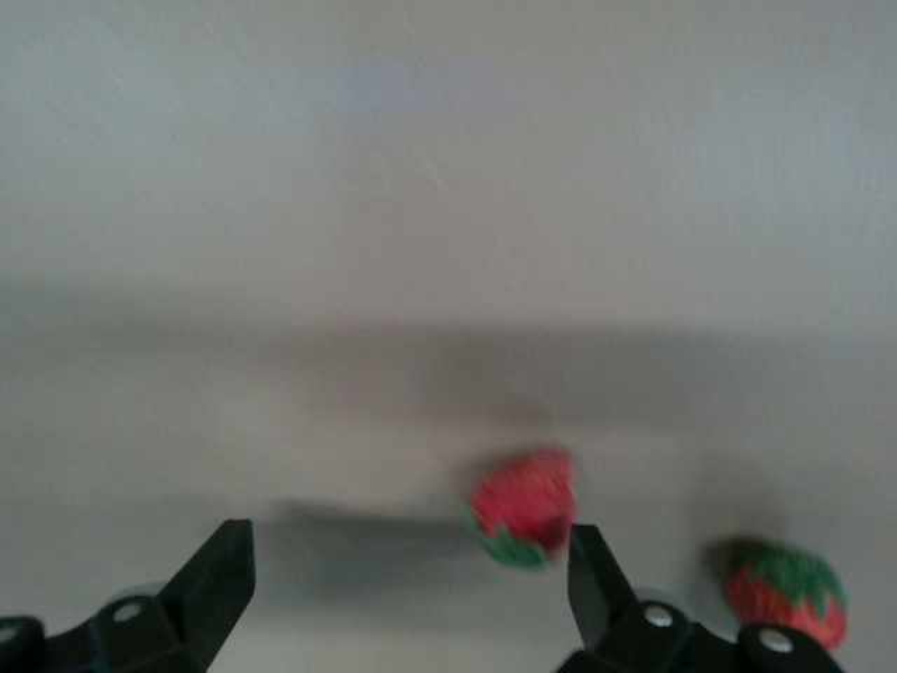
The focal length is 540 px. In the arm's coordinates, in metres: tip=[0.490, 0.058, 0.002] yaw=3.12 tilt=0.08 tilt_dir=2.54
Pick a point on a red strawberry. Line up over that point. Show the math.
Red strawberry: at (522, 501)
Spot straight below the gripper: (416, 524)
Offset right in the image ≈ 0.031 m
Offset up in the image ≈ 0.016 m
Image right, in the arm's axes = (cos(yaw), sin(yaw)) = (cos(3.12), sin(3.12)) = (-1.000, 0.022)
Image up, in the arm's axes = (-sin(yaw), cos(yaw)) = (-0.022, -1.000)
Move = offset right × image right + offset up × image up = 0.031 × (-1.000, 0.022) + 0.016 × (-0.022, -1.000) = (-0.031, -0.015) m
Target = tip + move = (0.490, 0.058) + (-0.031, -0.015) = (0.459, 0.043) m
Length of the move = √((-0.031)² + (-0.015)²) = 0.034 m
Lined up already (within 0.02 m)? 0.034 ≥ 0.02, so no
